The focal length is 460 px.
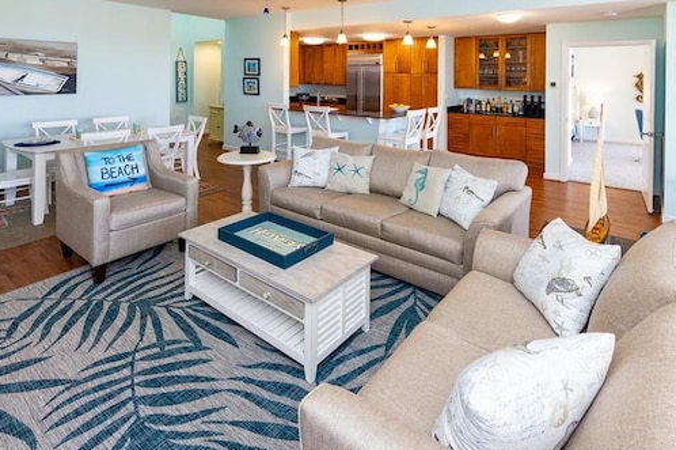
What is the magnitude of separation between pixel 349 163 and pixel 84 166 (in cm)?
216

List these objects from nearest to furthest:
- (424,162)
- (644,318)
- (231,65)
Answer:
(644,318)
(424,162)
(231,65)

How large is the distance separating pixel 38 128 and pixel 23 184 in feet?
4.02

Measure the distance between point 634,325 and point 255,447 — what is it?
148 centimetres

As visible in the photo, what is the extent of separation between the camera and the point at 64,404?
2.18m

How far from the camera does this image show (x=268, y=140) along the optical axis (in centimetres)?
817

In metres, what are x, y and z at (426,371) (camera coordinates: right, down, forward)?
(0.31, 0.51, 1.64)

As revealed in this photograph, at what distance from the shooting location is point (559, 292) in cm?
192

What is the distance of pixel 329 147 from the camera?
434 cm

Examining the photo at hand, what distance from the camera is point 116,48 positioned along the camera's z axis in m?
6.77

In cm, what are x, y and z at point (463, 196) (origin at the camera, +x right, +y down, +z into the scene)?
(87, -20, 319)

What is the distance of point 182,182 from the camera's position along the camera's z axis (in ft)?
12.7

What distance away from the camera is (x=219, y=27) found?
33.8 feet

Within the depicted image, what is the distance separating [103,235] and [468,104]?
7197 mm

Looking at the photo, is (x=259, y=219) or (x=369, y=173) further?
(x=369, y=173)

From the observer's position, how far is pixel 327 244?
109 inches

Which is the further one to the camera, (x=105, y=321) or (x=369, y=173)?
(x=369, y=173)

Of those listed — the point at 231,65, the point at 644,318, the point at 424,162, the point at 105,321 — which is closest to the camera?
the point at 644,318

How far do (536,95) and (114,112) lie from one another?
698 cm

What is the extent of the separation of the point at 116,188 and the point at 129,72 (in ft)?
13.2

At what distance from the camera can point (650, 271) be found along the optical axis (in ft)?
5.03

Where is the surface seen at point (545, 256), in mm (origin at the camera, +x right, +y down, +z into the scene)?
(927, 137, 2079)

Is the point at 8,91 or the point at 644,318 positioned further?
the point at 8,91
